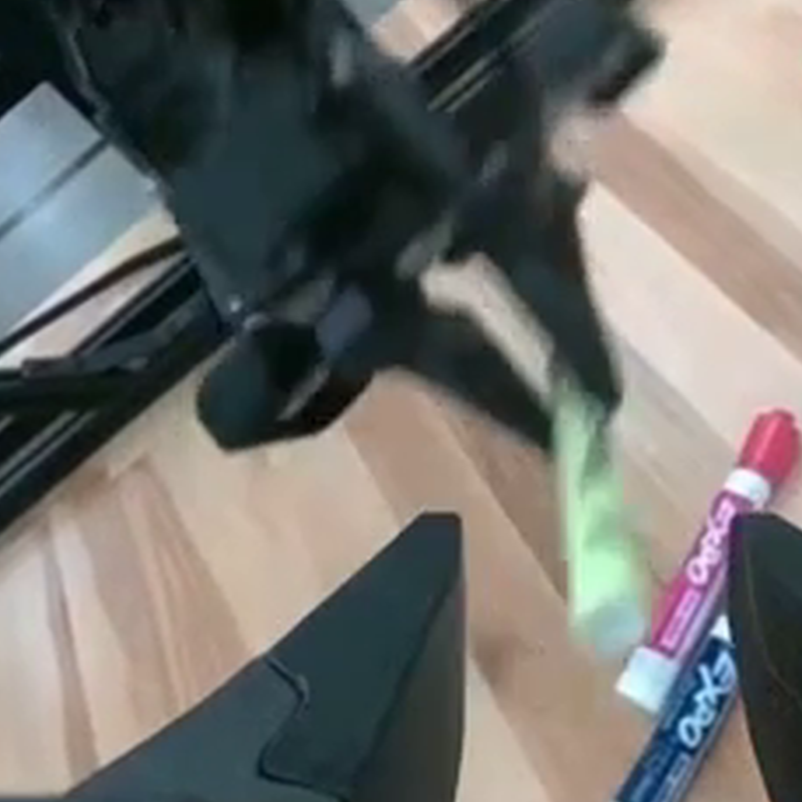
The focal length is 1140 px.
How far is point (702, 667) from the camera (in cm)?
38.1
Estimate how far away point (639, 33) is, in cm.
32.3
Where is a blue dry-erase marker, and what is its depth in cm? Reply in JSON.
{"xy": [705, 695], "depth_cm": 37.7}
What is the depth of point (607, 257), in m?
0.539
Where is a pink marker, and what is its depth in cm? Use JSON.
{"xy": [688, 607], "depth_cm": 39.7}
